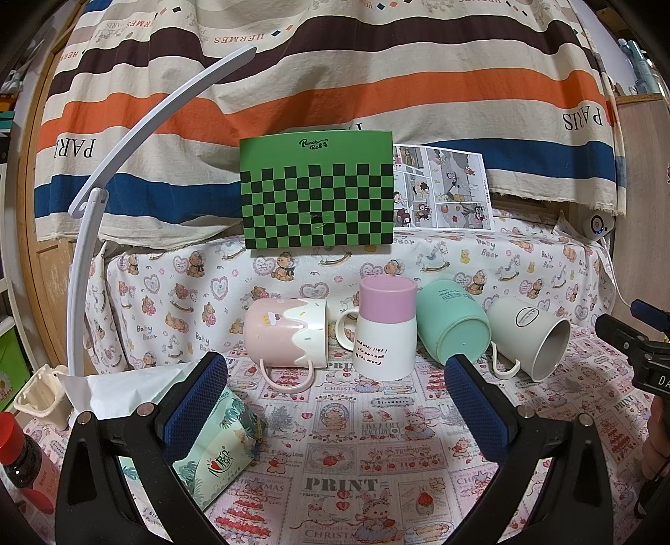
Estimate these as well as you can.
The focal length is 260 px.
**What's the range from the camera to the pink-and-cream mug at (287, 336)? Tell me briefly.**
That's 26.6 cm.

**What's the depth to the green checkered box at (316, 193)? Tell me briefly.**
It's 27.3 cm away.

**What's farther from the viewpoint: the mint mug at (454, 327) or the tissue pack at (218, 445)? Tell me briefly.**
The mint mug is more distant.

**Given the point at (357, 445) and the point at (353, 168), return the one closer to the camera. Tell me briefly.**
The point at (357, 445).

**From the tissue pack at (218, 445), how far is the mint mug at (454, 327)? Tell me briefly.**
It comes to 25.1 cm.

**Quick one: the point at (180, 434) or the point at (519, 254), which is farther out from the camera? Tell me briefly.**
The point at (519, 254), I'd say.

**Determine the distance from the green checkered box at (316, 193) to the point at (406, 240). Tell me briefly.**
About 12.7 cm, straight-line.

